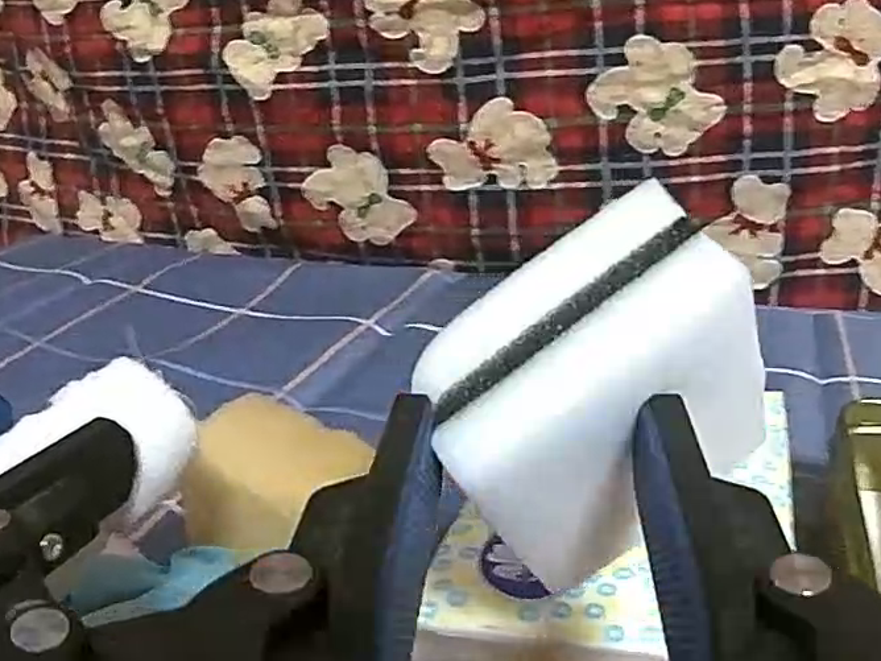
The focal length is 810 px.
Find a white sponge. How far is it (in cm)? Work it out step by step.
Pixel: (603, 371)
Edge pixels: (462, 492), (750, 281)
Size in the image = √((750 − 462)² + (492 − 281)²) = 357 px
True size ≈ 5.2 cm
Distance = focal length × true size / size in the image = 810 × 5.2 / 357 = 11.8 cm
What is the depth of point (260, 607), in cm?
7.2
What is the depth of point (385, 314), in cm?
46.2
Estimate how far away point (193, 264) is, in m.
0.542
